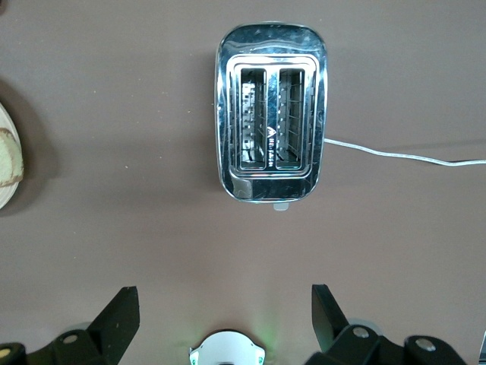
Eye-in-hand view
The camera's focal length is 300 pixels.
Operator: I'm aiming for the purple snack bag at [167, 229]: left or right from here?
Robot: Not in view.
